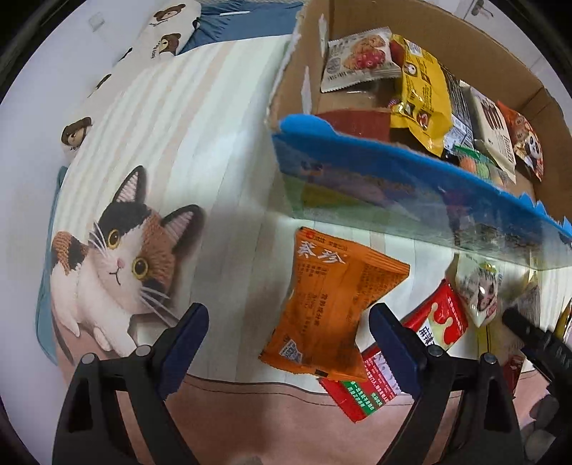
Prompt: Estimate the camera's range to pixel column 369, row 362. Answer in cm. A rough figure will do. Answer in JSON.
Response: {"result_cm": 13}

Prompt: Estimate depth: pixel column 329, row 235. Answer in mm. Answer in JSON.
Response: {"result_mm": 144}

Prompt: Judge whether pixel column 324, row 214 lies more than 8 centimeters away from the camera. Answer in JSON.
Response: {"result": true}

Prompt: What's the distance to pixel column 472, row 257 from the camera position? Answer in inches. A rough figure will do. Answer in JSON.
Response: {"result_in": 6}

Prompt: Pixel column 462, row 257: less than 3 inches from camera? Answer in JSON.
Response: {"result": false}

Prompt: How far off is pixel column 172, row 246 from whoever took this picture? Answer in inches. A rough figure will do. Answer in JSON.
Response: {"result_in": 6}

